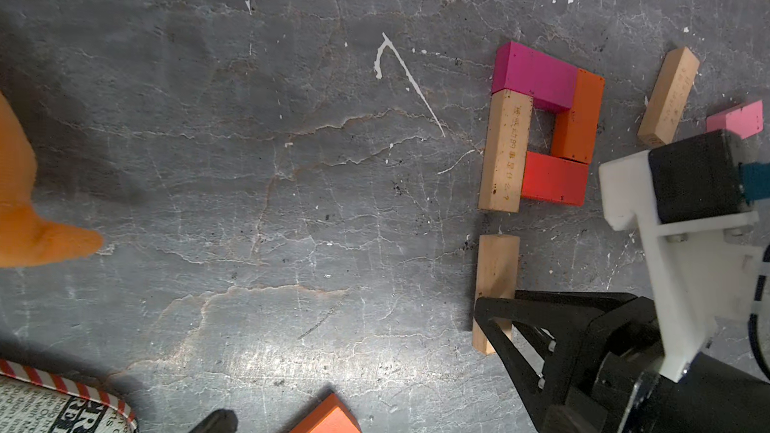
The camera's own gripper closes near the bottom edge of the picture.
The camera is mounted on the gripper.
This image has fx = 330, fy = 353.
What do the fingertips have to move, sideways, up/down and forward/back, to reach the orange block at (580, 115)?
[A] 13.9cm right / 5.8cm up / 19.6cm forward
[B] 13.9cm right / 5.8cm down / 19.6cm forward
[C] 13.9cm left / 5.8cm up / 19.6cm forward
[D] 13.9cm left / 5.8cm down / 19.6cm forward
A
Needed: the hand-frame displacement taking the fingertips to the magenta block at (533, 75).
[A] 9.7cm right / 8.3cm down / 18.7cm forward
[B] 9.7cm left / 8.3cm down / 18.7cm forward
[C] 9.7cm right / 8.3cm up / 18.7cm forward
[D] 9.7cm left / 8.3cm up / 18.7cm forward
C
